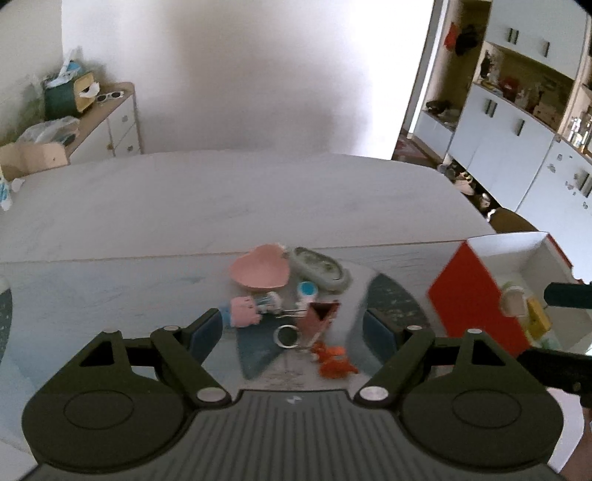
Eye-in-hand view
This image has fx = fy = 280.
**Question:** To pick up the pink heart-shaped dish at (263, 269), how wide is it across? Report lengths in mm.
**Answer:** 71 millimeters

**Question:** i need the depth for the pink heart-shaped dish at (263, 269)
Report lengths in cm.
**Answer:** 32.4 centimeters

